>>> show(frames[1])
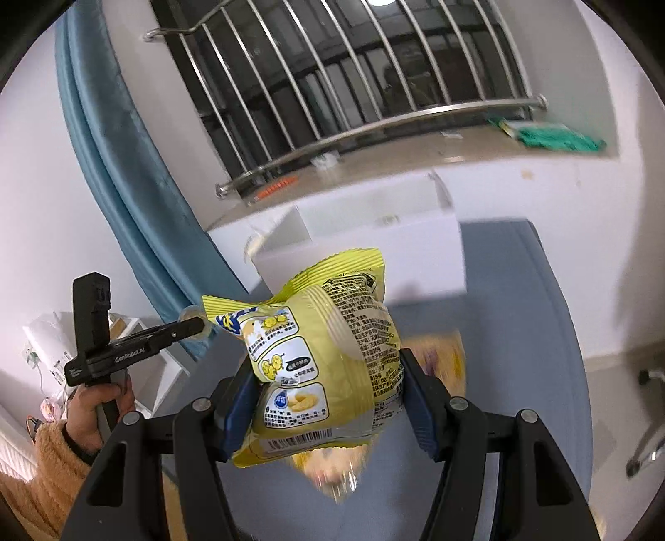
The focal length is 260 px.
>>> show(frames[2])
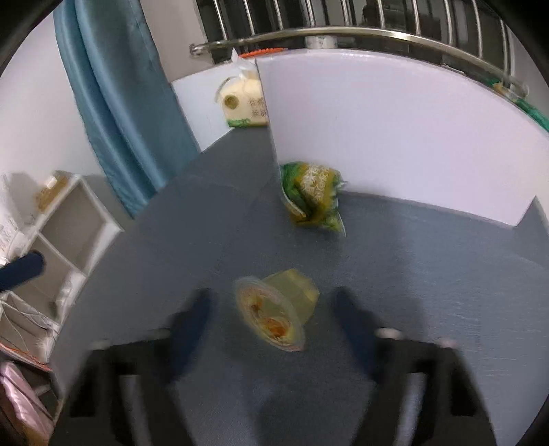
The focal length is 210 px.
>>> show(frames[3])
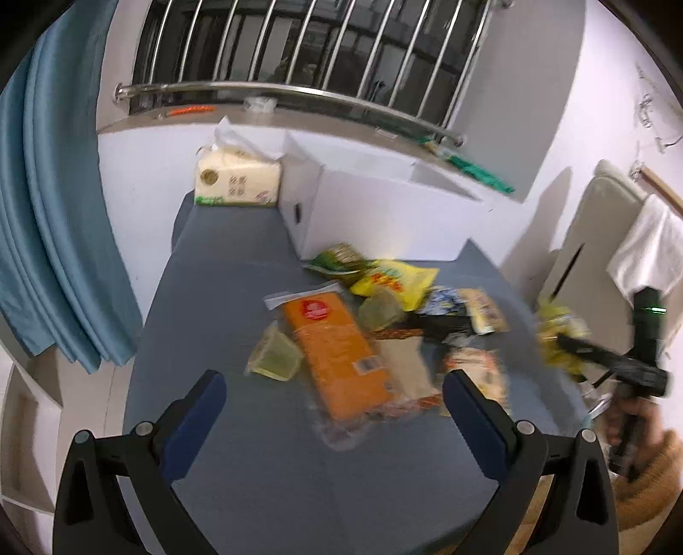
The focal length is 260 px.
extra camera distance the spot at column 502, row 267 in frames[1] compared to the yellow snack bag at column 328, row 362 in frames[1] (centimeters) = 22.5
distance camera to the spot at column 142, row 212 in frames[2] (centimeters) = 22.5
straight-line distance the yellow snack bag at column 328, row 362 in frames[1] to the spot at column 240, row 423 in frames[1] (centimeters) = 3.8
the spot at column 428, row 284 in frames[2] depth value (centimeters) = 11.3
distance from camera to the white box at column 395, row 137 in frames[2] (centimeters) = 12.1
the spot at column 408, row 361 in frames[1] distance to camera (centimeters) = 9.9
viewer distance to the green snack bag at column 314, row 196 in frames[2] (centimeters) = 13.7
